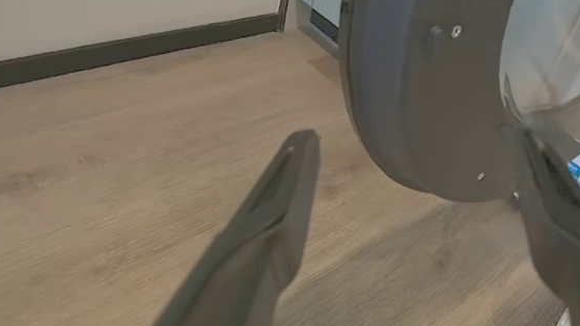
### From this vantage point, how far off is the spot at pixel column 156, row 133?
Approximately 861 mm.

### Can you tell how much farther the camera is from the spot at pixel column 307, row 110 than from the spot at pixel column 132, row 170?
Approximately 138 mm.

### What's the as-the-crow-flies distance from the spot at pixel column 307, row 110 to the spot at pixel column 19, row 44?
Approximately 457 mm.

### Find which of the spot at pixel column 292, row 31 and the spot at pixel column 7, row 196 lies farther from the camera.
The spot at pixel column 292, row 31.

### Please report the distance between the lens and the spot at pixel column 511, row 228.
Approximately 763 mm.

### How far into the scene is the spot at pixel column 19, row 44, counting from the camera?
Approximately 874 mm.

